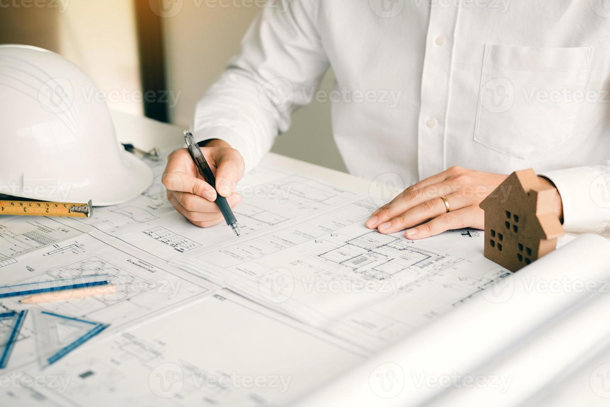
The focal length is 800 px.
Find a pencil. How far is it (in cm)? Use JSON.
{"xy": [70, 294], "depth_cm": 69.5}
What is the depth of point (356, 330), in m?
0.648
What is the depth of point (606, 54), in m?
0.919
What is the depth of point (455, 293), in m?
0.692
